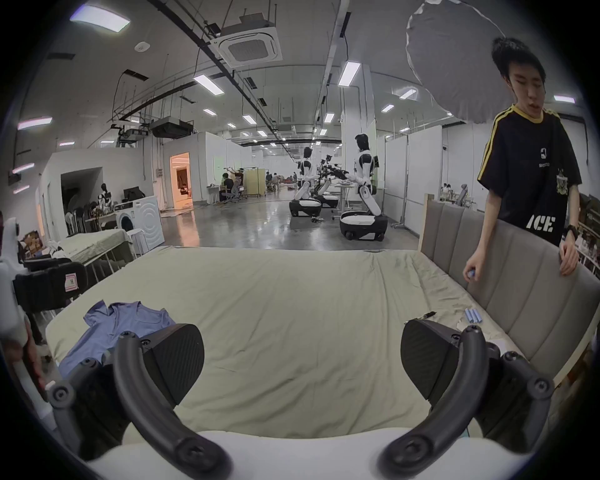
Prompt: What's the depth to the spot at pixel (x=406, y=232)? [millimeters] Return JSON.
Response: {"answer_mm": 2877}

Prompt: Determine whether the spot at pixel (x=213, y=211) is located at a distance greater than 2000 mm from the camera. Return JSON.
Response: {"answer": true}

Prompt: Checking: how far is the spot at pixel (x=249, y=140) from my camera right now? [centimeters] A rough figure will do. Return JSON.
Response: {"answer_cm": 724}

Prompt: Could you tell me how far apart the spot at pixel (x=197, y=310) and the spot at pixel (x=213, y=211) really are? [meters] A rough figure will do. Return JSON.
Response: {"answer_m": 5.52}

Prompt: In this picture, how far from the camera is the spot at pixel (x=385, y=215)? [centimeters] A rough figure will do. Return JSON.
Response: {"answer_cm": 397}

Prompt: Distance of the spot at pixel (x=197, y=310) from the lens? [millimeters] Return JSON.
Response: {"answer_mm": 547}

